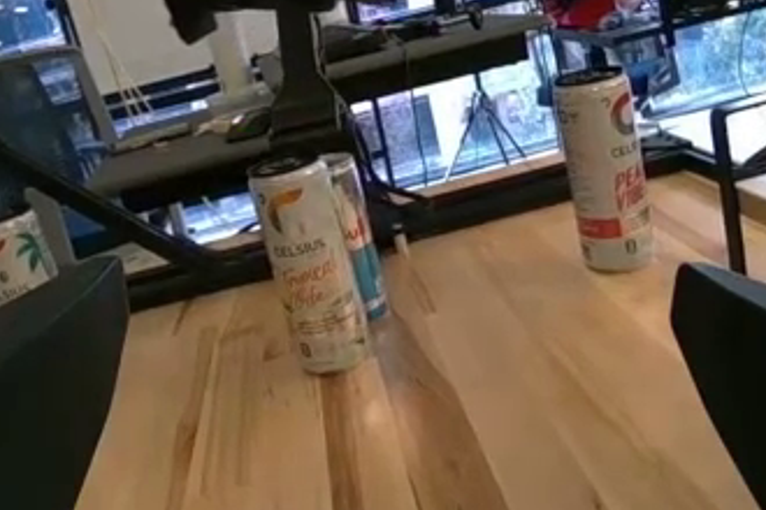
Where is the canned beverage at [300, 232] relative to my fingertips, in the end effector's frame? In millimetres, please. The fingertips will meet the canned beverage at [300, 232] after a gripper-frame move of 46 millimeters left, 175 millimeters down and 377 millimeters forward.
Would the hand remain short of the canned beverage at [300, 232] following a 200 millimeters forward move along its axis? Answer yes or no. Yes.
